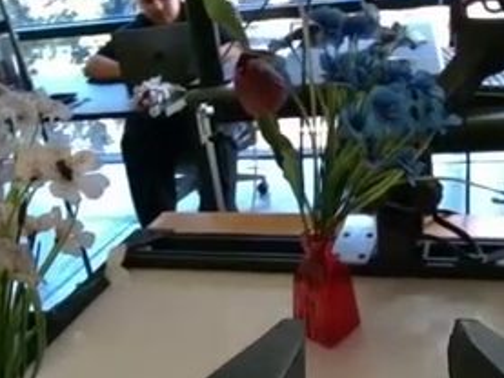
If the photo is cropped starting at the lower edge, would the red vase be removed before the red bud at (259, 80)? Yes.
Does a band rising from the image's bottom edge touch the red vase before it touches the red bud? Yes.
